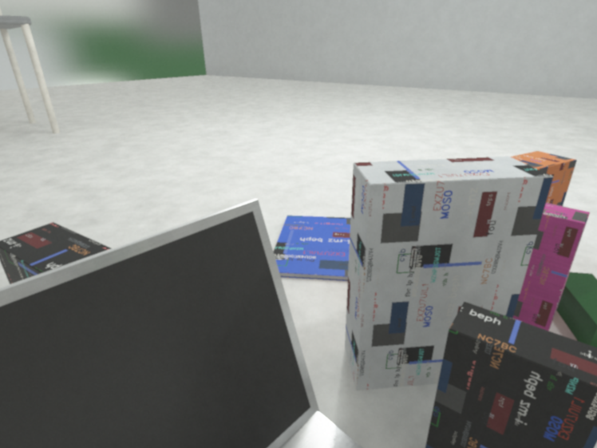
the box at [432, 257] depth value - 0.330 meters
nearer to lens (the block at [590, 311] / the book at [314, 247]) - The block
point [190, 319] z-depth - 0.278 meters
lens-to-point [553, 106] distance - 2.092 meters
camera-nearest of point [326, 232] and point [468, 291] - Point [468, 291]
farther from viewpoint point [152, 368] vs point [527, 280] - Point [527, 280]
